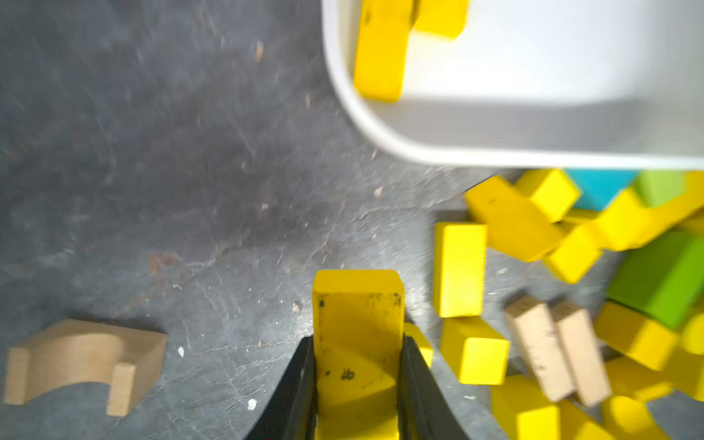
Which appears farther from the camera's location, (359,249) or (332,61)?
(359,249)

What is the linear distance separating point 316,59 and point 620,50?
0.218 meters

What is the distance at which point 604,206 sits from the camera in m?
0.159

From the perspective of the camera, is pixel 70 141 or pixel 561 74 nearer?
pixel 70 141

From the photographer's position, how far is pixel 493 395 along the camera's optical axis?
19.1 cm

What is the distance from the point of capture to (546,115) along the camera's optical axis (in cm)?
17.4

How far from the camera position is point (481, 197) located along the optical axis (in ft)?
0.564

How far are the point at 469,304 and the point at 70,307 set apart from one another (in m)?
0.258

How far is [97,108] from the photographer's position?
0.474ft

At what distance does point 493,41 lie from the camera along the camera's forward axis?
0.540 feet

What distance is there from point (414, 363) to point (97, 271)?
194 mm

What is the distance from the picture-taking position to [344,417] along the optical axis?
0.277 ft

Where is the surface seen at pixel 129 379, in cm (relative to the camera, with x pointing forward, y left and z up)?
(13.4, 12.3, -8.5)

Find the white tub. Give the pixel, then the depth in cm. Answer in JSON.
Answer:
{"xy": [380, 140], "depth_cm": 10.1}

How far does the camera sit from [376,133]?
10.0cm

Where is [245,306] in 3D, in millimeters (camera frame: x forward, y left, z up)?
(166, 74, -59)

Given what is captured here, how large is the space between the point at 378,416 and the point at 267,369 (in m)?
0.117

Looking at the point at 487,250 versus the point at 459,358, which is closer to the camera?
the point at 459,358
